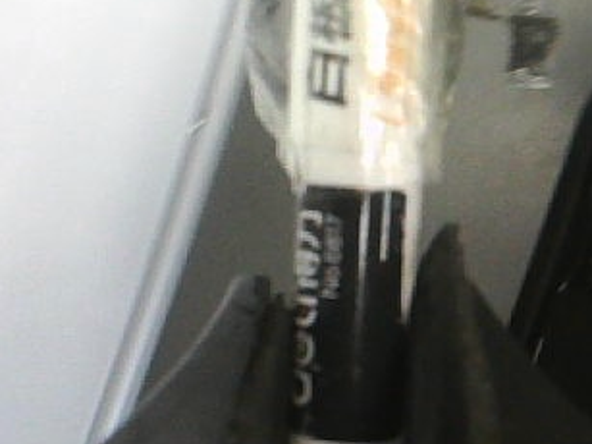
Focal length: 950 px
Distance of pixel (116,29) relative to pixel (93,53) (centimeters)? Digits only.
1.2
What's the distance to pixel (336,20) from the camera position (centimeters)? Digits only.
10.2
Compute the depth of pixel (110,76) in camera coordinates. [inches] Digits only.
12.3
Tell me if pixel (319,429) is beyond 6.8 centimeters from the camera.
yes
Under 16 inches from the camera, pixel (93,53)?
yes
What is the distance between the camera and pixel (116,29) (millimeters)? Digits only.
307
